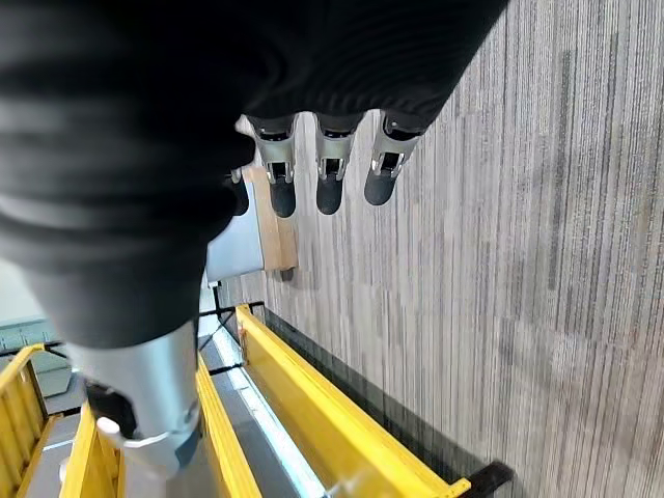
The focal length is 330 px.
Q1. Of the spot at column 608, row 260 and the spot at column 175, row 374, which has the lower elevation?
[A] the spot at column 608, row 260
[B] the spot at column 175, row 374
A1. A

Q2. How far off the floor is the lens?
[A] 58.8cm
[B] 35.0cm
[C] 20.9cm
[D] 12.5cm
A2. A

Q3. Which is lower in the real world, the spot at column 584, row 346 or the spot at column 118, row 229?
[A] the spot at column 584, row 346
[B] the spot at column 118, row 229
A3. A

